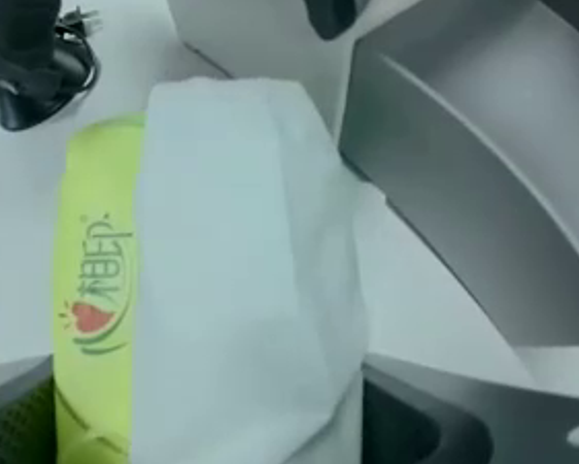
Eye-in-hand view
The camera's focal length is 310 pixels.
What distance separates the spot at (312, 137) from the camera?
Approx. 0.096m.
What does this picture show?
It shows a yellow-green tissue pack with a white sheet covering much of it, seen close up from above between the dark parts of a gripper.
farther from camera: the spot at (433, 357) than the spot at (46, 378)?
Yes.
The tissue pack seen at (229, 297) is how far from the camera?
Approx. 0.074m.
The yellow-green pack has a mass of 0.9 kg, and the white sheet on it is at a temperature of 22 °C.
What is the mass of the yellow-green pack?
The yellow-green pack has a mass of 0.9 kg.
Check: the spot at (404, 267) nearer than 0.077m to camera?
No.
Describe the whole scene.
A yellow-green pack with Chinese lettering and a red heart-shaped logo lies on a pale surface, mostly covered by a white sheet. A large grey object with a curved edge is on the right, and a black object with a plug is at the upper left. Dark gripper parts show along the bottom edge.
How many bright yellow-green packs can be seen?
There is one yellow-green pack.
